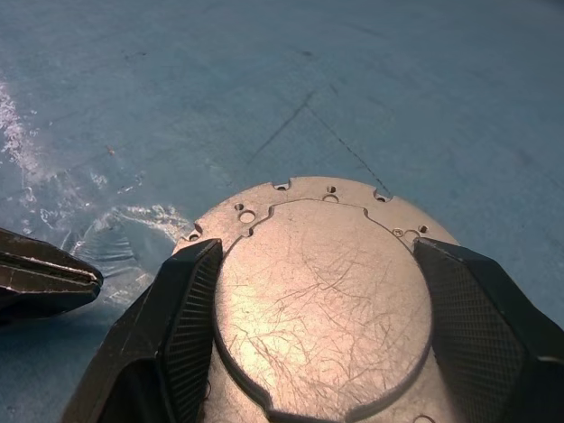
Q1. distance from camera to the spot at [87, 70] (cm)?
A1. 22.4 cm or so.

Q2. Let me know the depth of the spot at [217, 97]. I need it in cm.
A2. It's roughly 21.3 cm from the lens.

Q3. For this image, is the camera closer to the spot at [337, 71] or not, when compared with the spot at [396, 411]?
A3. No

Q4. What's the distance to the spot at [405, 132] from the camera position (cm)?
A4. Roughly 20.8 cm.

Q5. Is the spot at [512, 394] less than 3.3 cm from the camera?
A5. No

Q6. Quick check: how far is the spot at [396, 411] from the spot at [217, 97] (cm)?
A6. My estimate is 18.7 cm.

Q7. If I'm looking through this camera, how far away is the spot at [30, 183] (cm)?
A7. I'd say 16.2 cm.

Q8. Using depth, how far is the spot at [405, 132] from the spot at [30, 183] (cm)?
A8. ~19.7 cm

